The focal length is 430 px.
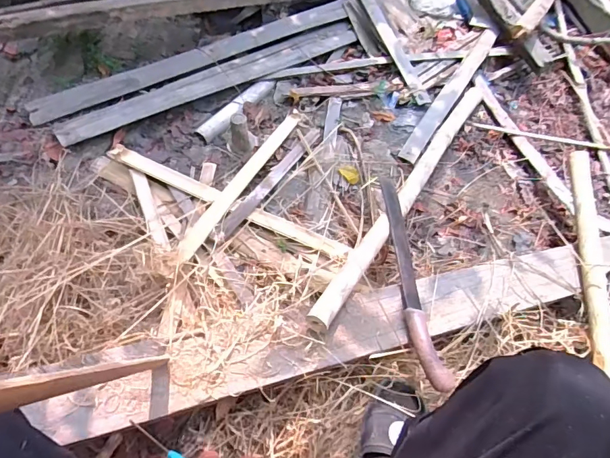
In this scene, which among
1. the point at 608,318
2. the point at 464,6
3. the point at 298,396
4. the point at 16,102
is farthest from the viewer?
the point at 464,6

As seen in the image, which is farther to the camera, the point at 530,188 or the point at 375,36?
the point at 375,36

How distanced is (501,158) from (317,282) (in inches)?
24.66

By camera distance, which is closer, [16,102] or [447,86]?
[16,102]

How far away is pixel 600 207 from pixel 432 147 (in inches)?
18.12

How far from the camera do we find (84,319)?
751 mm

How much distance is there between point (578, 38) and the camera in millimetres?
1372

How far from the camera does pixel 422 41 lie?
4.316ft

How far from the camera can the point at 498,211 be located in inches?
39.95

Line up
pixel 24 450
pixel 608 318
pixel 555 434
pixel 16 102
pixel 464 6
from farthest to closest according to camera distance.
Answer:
pixel 464 6 → pixel 16 102 → pixel 608 318 → pixel 24 450 → pixel 555 434

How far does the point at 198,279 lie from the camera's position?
795mm

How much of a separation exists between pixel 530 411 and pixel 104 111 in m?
1.05

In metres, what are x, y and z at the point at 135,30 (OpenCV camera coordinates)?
(-0.485, -0.568, 1.242)

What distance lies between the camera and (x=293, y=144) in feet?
3.53

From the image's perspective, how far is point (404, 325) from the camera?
0.71m

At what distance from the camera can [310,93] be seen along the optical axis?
1185 mm

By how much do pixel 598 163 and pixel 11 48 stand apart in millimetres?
1549

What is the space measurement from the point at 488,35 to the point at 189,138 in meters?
0.96

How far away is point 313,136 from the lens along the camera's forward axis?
1.07 metres

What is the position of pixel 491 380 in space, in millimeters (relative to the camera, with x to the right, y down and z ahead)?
(159, 129, 370)

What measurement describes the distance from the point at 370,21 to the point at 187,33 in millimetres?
556

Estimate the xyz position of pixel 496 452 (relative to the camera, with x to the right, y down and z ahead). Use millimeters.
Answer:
(150, 174, 340)

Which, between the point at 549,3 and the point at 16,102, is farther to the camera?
the point at 549,3
